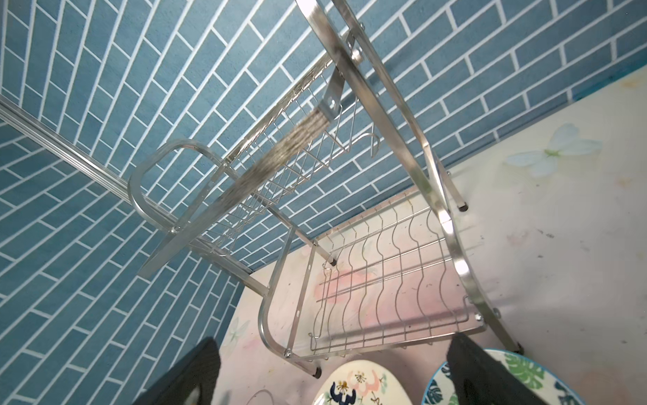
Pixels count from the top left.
Query: How far from the camera would you say the point at column 557, row 136 is? (Unit: metres)
Result: 0.394 m
Query: The point at column 171, row 84 or the point at column 234, row 37, which one's closer?
Result: the point at column 234, row 37
Query: How far do you reckon the point at column 557, row 136 is from the point at column 234, row 37? (Unit: metres)
Result: 0.605 m
